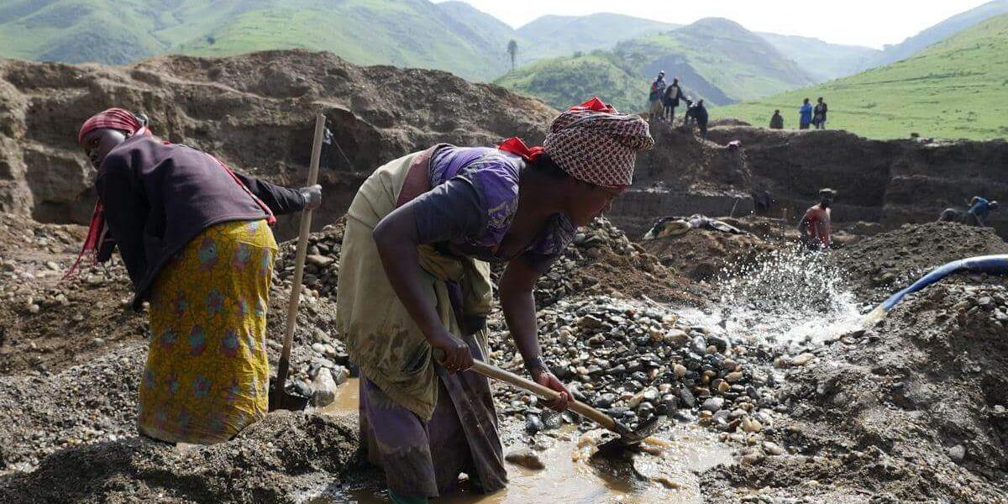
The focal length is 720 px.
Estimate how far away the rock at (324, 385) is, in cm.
455.9
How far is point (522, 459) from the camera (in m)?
3.443
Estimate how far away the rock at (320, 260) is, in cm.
667.6
